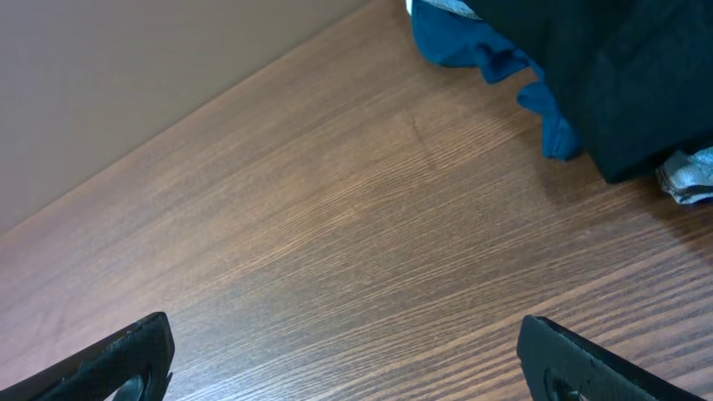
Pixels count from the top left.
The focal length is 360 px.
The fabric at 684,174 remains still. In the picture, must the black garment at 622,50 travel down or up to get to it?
down
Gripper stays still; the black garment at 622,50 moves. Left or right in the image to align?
left
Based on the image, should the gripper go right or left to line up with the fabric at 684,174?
right
